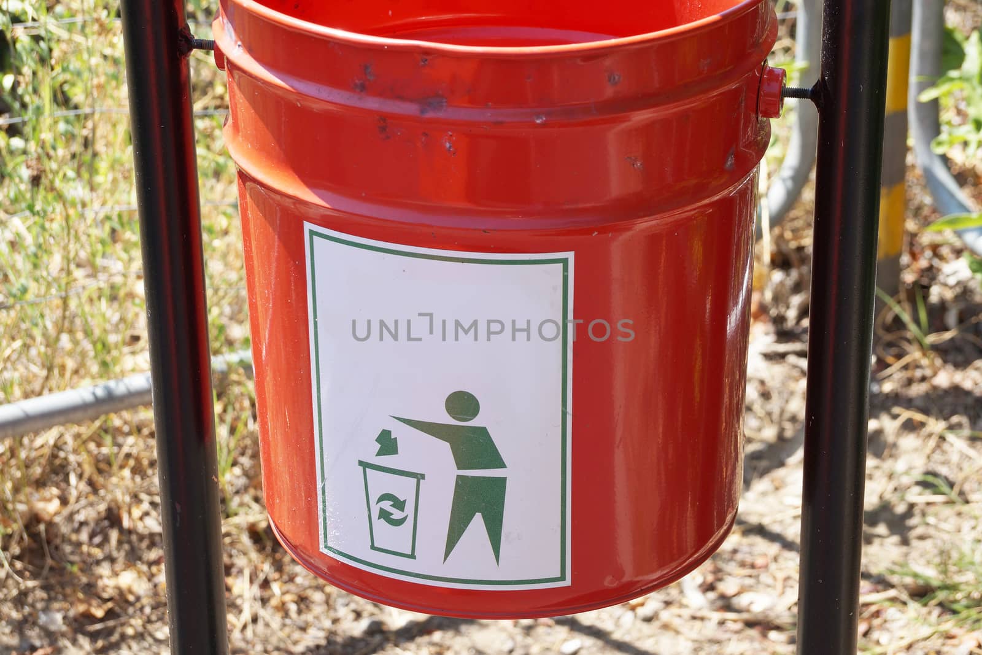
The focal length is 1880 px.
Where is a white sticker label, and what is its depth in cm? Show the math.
Location: (441, 412)
Opposite edges: (409, 247), (476, 589)
Span in pixels = √((476 − 409)² + (589 − 247)²) = 349 px
Physical span ≈ 20.7 cm
Distance from the camera = focal length × physical span ÷ span in pixels = 1880 × 20.7 ÷ 349 = 111.5 cm
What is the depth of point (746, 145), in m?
1.127
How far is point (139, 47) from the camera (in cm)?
118.7
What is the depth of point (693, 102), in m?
1.074
